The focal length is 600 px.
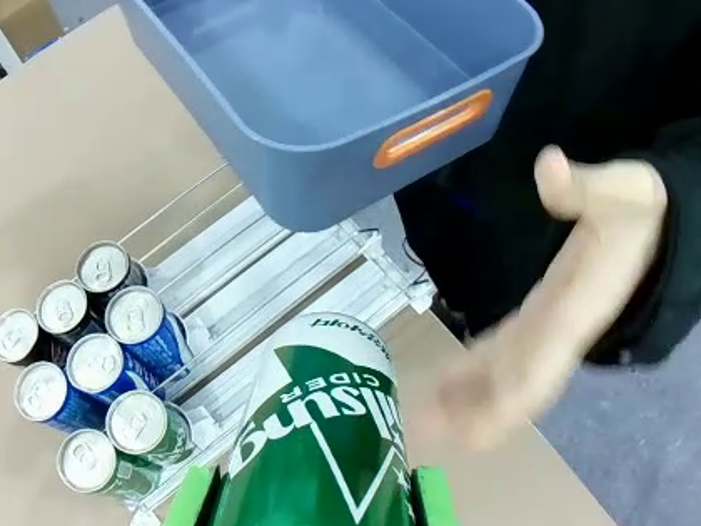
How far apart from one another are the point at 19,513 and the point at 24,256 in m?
0.309

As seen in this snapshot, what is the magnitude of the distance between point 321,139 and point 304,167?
0.100 metres

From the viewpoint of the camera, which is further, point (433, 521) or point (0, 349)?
point (0, 349)

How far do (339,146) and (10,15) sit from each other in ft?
5.972

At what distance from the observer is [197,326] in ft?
2.030

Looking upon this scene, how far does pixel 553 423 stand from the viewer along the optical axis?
1.498 m

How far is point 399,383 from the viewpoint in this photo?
0.600 m

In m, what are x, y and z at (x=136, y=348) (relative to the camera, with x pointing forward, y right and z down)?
(0.482, -0.181, 0.070)

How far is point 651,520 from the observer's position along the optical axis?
1.379 m

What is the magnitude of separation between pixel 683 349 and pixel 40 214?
5.484 feet

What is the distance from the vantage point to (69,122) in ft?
2.442

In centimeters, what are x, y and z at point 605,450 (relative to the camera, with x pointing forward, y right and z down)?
(146.5, 69.5, 48.3)

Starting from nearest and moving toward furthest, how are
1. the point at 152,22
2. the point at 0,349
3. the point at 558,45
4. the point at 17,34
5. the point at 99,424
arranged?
the point at 152,22
the point at 558,45
the point at 0,349
the point at 99,424
the point at 17,34

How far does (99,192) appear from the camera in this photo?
69.5cm

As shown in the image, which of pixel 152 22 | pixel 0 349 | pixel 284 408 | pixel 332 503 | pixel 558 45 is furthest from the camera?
pixel 0 349

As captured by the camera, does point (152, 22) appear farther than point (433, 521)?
Yes

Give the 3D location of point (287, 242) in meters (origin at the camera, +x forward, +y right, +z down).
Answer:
(0.661, -0.069, -0.022)

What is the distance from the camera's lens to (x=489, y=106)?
366 mm

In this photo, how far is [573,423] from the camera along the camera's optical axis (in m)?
1.497

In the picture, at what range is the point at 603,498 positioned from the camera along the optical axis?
1.408m

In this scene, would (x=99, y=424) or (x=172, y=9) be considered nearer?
(x=172, y=9)

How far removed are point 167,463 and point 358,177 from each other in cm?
33.3

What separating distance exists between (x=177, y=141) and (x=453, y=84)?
1.375 feet
